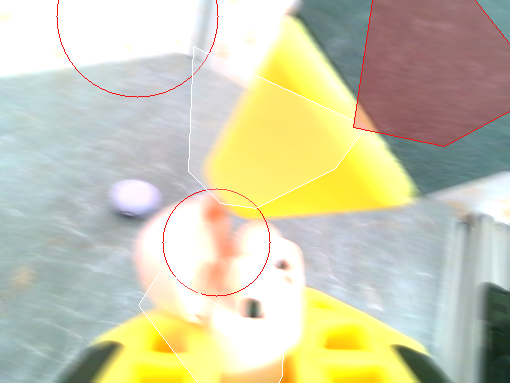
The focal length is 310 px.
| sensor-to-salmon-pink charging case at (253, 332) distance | 0.06 m |
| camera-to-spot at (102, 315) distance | 0.27 m |
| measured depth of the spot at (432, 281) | 0.42 m |
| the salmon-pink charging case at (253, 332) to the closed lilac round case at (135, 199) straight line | 0.32 m |
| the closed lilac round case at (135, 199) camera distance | 0.35 m |
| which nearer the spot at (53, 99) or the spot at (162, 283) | the spot at (162, 283) |
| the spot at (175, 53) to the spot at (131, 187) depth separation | 0.39 m |
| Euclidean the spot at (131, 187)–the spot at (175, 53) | 0.52 m |
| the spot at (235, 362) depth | 0.06 m |
